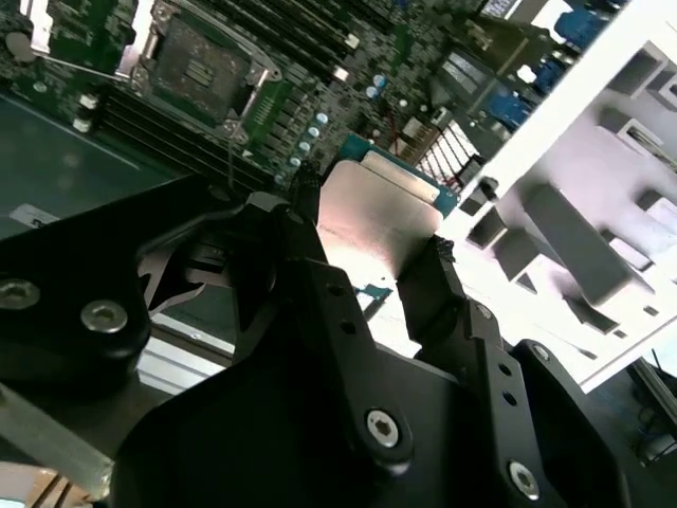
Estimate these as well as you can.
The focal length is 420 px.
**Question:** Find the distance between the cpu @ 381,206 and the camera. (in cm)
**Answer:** 13.8 cm

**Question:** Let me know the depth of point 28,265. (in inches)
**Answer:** 2.6 in

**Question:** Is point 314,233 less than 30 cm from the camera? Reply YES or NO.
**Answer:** YES

